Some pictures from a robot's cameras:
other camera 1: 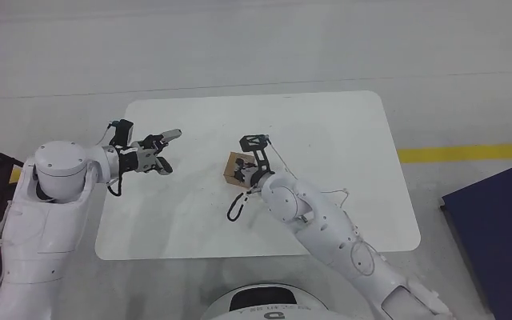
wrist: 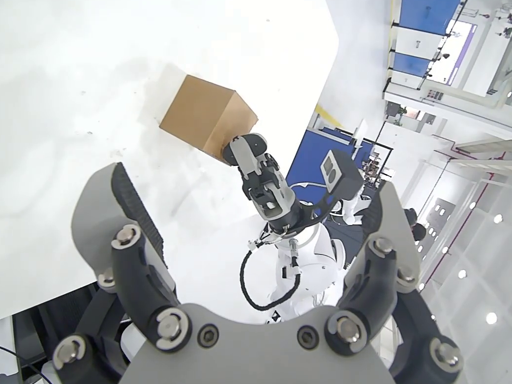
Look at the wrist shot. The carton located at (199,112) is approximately 101 millimeters in width.
